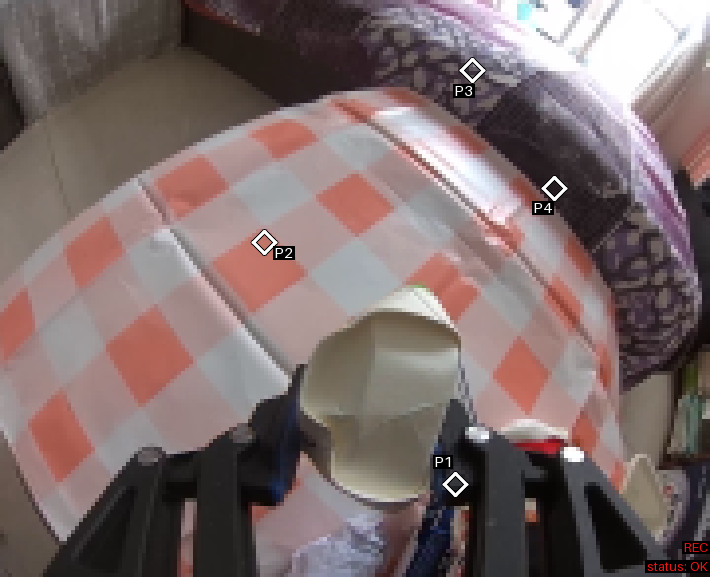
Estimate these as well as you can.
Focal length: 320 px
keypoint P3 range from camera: 39.5 centimeters.
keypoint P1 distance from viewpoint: 6.4 centimeters.
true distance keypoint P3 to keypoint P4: 22.5 centimeters.
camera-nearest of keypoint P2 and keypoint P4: Keypoint P2.
